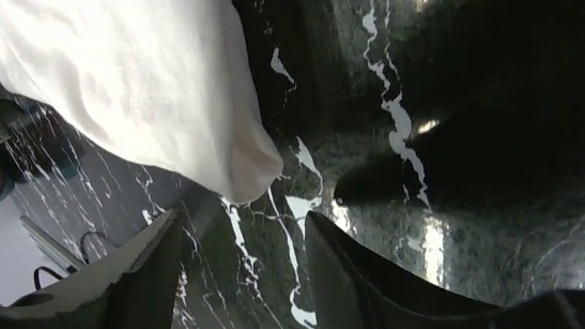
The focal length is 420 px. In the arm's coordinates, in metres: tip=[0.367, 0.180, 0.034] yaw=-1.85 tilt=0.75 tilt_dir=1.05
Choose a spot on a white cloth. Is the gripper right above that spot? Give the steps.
White cloth: pixel (94, 5)
Where the gripper would land: (285, 183)
Offset right in the picture ≈ -0.057 m
Offset up in the picture ≈ 0.065 m
Picture right, in the arm's axes = (cos(yaw), sin(yaw)) = (cos(-1.85), sin(-1.85)) = (-0.276, -0.961)
Picture up, in the arm's axes = (-sin(yaw), cos(yaw)) = (0.961, -0.276)
Move = offset right × picture right + offset up × picture up = -0.057 × (-0.276, -0.961) + 0.065 × (0.961, -0.276) = (0.078, 0.037) m
Target = tip + move = (0.367, 0.180) + (0.078, 0.037) = (0.445, 0.217) m
Distance to move = √(0.078² + 0.037²) = 0.086 m
Lined up (within 0.02 m)? 0.086 ≥ 0.02, so no
